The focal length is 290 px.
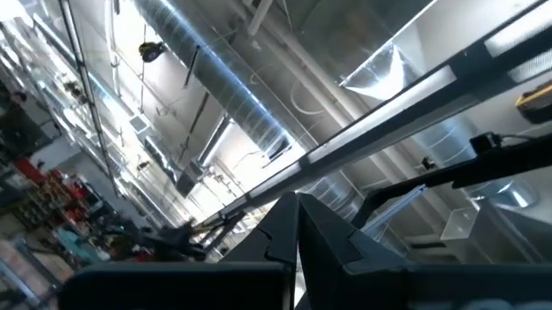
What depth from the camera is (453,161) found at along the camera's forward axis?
1754 mm

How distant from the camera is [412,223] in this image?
110.20 inches

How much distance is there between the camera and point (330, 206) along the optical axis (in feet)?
9.630

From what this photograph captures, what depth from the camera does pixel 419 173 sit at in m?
2.425

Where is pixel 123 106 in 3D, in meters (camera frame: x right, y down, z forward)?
(-2.507, -0.795, 4.659)

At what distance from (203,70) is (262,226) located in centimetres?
296.1

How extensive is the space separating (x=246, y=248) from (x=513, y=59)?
1.261m

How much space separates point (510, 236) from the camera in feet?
5.632

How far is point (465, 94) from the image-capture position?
113.7 cm

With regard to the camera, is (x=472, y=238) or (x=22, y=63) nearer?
(x=472, y=238)

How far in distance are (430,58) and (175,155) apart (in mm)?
4305

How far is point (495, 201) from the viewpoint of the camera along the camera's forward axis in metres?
1.673

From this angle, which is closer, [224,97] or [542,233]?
[542,233]

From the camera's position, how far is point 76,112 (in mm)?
4726

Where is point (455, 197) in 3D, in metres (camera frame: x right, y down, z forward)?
(1.473, 0.349, 2.335)

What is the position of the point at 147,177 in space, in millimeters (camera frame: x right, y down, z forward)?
(-2279, 408, 5057)

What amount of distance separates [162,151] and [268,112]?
289.9 cm

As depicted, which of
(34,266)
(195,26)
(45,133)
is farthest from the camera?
(45,133)

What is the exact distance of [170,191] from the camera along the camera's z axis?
203.32 inches

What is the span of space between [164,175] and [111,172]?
849mm

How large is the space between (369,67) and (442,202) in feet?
4.624

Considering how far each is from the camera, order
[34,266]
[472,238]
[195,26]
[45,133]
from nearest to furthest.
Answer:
[34,266], [472,238], [195,26], [45,133]

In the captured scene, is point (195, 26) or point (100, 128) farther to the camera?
point (100, 128)
